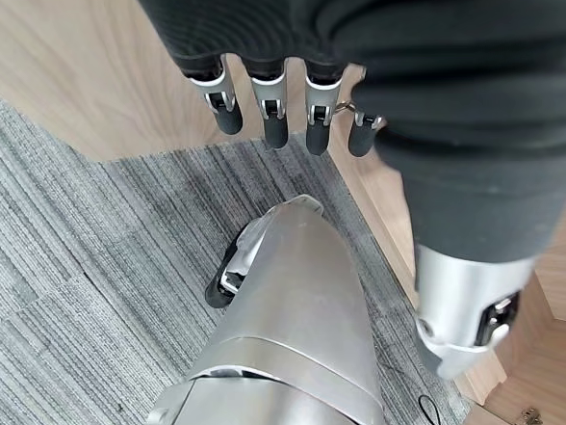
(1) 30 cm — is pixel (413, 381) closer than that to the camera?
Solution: no
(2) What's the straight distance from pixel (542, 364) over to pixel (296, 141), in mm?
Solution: Just about 820 mm.
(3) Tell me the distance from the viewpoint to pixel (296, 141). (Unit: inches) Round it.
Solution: It's roughly 26 in from the lens.
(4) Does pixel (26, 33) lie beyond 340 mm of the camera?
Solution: no
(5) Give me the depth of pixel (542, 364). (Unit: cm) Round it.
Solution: Looks like 71 cm.
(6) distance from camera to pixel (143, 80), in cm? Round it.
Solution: Depth: 27 cm.
